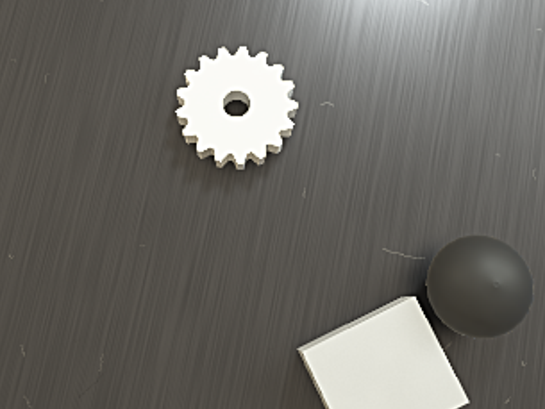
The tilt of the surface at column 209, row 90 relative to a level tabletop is 0 degrees.
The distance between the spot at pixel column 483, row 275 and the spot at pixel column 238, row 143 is 12 cm.
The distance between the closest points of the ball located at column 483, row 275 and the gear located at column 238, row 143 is 9 cm.
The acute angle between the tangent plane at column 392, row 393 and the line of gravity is 90 degrees.
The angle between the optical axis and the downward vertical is 8 degrees.
